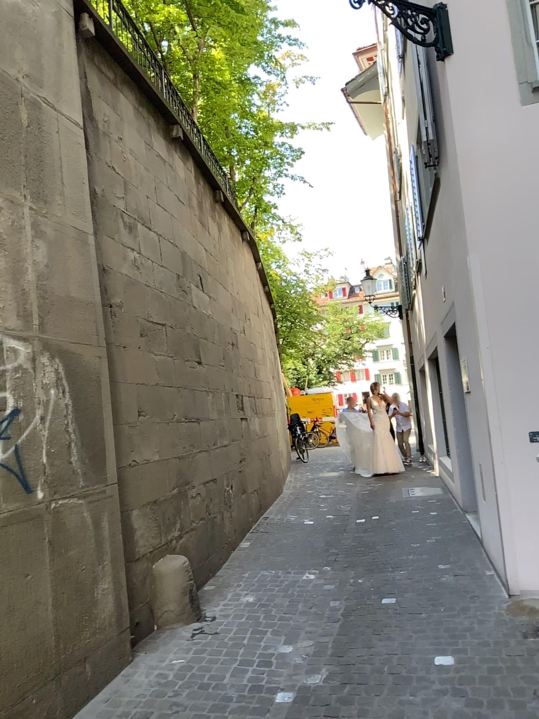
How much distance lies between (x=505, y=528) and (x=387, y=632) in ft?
3.44

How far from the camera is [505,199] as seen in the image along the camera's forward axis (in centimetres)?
438

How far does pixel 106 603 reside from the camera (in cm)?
363

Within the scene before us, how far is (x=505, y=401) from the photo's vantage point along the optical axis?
4109mm

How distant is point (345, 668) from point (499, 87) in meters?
4.10

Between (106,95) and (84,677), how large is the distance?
4279 millimetres

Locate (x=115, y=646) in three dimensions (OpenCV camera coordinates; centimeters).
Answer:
(-95, 176, 365)

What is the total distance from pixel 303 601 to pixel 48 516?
2272 millimetres

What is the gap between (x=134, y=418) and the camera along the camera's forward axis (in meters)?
4.45

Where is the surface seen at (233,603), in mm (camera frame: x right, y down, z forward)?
(-294, 1926, 4691)

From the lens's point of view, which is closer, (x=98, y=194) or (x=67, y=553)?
(x=67, y=553)

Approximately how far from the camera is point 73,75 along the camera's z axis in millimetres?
4078

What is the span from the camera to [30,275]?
332 centimetres

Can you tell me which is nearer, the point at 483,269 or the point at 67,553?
the point at 67,553

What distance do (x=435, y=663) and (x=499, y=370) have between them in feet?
6.34

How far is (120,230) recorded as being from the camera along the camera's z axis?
4.78 m

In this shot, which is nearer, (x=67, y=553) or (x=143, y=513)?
(x=67, y=553)

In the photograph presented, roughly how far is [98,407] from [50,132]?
5.67 feet

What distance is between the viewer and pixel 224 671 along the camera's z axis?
357 cm

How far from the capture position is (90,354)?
379cm

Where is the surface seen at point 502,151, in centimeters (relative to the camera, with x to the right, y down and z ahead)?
(171, -151, 441)
